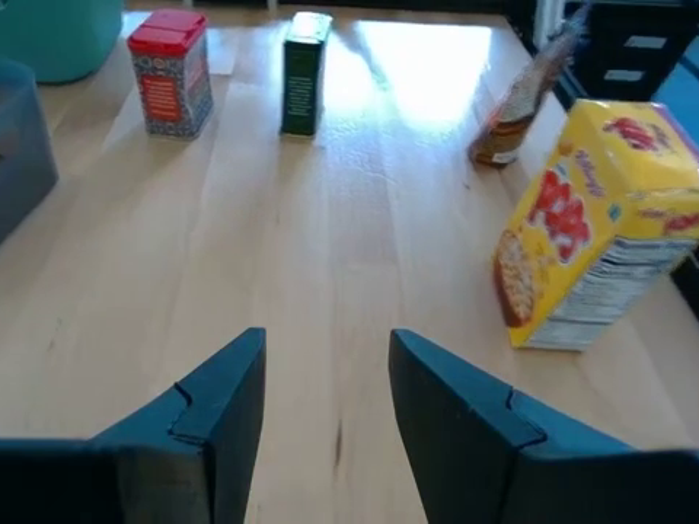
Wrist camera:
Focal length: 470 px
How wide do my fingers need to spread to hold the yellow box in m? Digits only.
0.078
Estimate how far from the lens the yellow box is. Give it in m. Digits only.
0.203
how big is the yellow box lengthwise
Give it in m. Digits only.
0.126
